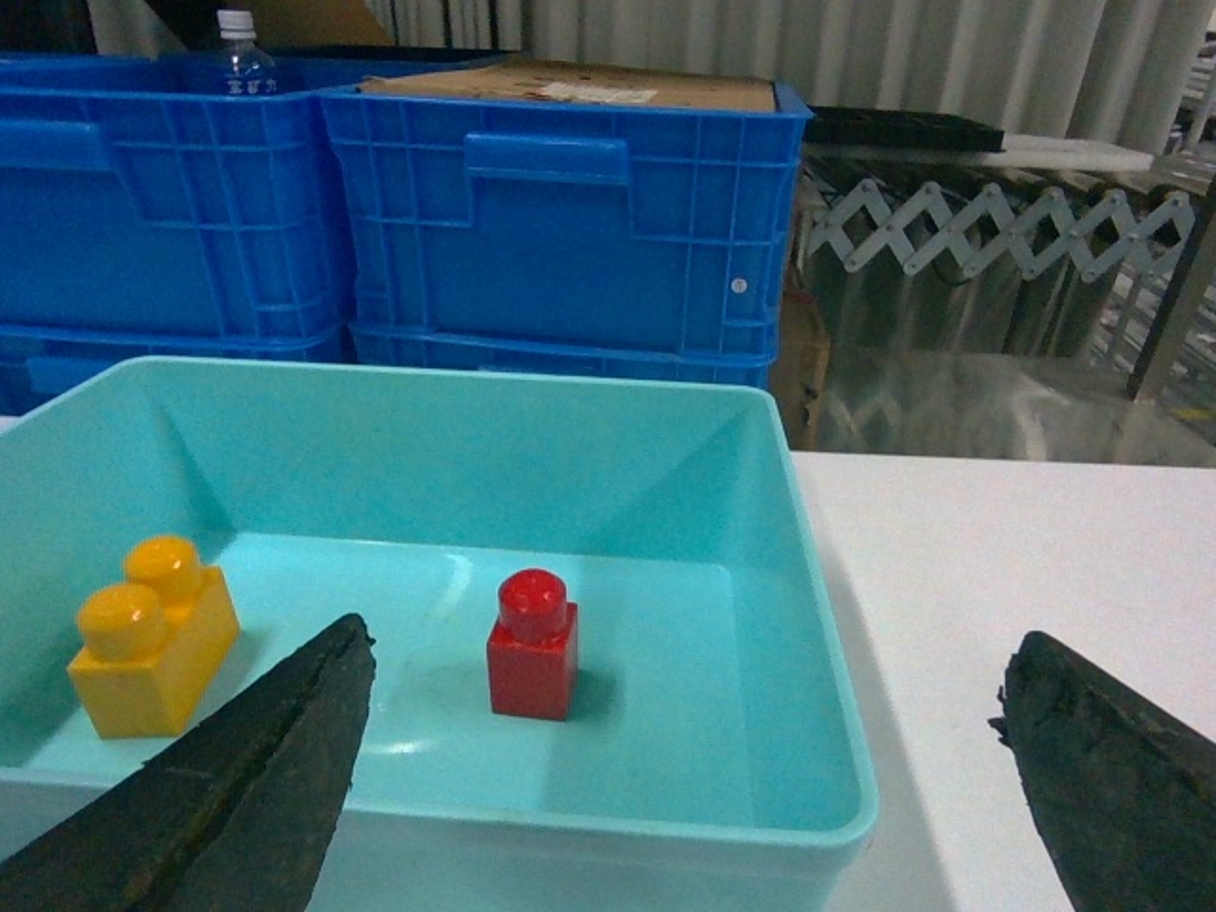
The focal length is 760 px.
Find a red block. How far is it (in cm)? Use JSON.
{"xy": [534, 646], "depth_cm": 28.7}
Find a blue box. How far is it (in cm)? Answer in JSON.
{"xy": [816, 627], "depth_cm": 22.1}
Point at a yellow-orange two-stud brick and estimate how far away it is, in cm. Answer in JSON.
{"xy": [152, 635], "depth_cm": 27.5}
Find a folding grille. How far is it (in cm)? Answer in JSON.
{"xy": [990, 238], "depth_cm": 126.3}
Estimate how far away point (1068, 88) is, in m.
1.667
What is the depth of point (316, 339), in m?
0.541
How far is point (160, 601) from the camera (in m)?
0.290
